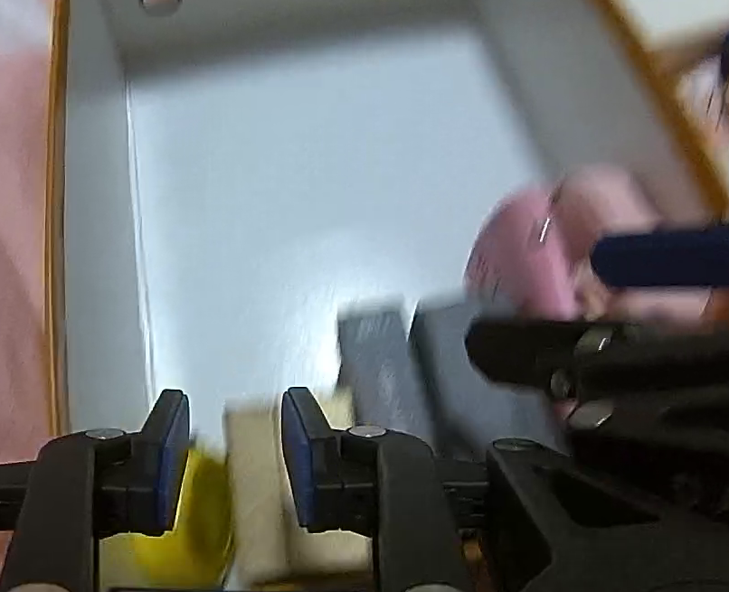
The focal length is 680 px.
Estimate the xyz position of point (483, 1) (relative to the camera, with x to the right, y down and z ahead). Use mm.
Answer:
(77, -173, 375)

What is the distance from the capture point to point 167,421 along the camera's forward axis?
123 millimetres

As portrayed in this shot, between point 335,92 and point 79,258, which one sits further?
point 335,92

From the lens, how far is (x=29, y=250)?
0.26 metres

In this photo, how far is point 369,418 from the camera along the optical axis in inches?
8.98

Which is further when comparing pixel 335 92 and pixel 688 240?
pixel 335 92

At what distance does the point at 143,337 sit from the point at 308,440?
199 millimetres

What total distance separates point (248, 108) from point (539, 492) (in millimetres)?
312

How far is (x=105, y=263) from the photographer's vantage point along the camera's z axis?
9.87 inches

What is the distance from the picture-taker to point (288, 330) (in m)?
0.30

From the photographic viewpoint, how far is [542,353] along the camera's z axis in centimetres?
15.2

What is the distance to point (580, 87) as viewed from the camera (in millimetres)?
292

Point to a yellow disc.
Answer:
(199,508)

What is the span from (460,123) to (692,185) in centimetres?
15.9

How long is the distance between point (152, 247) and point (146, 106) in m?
0.10

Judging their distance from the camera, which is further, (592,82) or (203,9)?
(203,9)

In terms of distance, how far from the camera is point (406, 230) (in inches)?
12.91

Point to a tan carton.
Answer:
(262, 491)

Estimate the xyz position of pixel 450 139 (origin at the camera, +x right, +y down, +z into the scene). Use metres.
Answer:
(0.047, -0.082, 0.352)
